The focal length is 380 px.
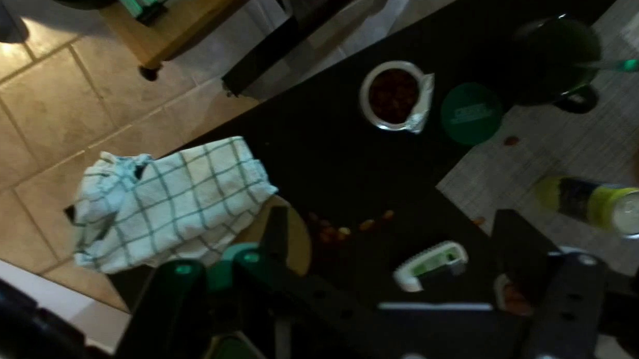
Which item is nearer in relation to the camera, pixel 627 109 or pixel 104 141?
pixel 627 109

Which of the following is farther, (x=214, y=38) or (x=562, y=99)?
(x=214, y=38)

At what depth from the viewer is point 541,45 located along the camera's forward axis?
44.0cm

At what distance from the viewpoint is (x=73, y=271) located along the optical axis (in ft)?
4.56

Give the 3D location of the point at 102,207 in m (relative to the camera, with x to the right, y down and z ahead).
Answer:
(-0.284, 0.037, 0.495)

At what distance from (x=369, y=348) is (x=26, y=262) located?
1734 mm

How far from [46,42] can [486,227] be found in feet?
4.82

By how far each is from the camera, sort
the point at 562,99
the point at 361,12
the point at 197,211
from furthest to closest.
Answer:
1. the point at 361,12
2. the point at 197,211
3. the point at 562,99

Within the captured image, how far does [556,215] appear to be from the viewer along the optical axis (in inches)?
21.83

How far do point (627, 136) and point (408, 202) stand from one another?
318mm

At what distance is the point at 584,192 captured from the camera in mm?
454

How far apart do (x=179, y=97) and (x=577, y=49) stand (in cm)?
115.4

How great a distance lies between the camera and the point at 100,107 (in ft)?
4.27

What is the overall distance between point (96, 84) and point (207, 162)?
101.5 cm

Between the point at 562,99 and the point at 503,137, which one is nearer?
the point at 562,99

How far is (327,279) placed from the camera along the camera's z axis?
1.881 feet

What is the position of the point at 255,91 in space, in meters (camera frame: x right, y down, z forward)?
(-0.216, -0.296, 1.269)

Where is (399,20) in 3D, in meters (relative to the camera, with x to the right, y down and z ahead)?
(0.261, -0.518, 1.237)

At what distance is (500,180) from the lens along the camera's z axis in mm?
549

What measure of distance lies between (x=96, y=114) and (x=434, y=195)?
122.5 centimetres

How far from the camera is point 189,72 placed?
4.183ft

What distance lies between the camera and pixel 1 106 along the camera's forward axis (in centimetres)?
130.7

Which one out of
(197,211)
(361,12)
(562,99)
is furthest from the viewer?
(361,12)
